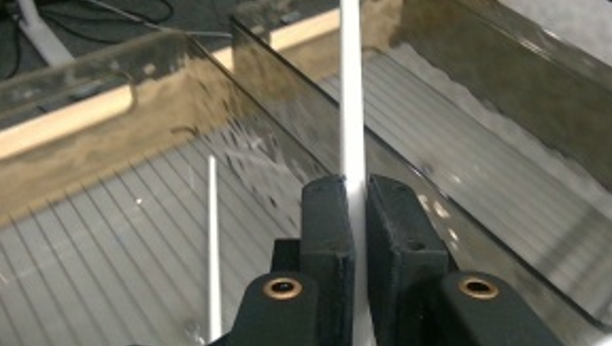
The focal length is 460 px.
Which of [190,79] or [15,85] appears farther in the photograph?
[190,79]

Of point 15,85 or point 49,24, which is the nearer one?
point 15,85

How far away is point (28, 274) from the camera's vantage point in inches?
9.37

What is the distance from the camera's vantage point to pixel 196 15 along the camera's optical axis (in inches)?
61.84

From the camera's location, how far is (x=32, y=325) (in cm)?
22.2

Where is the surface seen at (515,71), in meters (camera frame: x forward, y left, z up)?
(0.323, -0.148, 0.072)

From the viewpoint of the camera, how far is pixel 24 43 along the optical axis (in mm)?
1384

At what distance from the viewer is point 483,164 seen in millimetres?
327

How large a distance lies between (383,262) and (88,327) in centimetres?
19.4

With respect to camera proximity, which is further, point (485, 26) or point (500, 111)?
point (500, 111)

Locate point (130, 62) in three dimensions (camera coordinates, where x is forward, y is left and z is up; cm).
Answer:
(25.8, 9.7, 6.1)

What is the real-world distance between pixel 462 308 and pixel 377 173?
0.566 feet

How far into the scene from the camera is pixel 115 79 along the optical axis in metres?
0.259

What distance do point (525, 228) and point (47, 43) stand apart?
4.744 ft

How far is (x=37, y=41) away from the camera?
4.455 ft

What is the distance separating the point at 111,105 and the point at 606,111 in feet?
1.005

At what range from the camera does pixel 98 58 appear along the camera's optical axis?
9.66 inches
